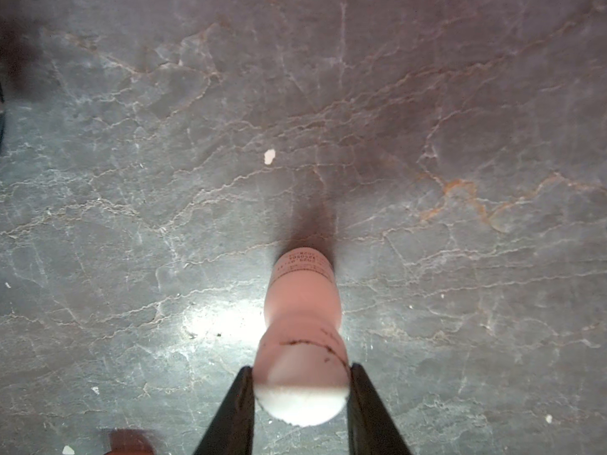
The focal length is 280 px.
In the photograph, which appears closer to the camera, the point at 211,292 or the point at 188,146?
the point at 188,146

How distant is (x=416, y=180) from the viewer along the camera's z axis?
145 mm

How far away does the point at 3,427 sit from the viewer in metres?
0.190

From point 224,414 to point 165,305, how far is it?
11.1cm

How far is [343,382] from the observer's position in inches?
3.42

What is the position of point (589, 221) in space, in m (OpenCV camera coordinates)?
(0.150, -0.003, 0.151)

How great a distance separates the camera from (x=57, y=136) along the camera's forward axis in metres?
0.138

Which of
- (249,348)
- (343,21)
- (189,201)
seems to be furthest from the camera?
(249,348)

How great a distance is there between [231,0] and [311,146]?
69 mm

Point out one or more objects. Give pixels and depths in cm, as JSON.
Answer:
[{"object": "small white bottle", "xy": [301, 293], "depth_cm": 11.3}]

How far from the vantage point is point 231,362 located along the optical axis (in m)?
0.175

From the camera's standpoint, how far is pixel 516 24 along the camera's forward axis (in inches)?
4.96

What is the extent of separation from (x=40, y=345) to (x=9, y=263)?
2.05 inches

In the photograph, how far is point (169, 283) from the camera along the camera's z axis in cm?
16.0

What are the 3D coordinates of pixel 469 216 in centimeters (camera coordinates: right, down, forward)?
(8.7, -0.6, 15.0)

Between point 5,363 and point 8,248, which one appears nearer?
point 8,248

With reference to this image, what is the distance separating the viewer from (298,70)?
5.15 inches

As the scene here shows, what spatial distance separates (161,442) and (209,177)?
0.178m
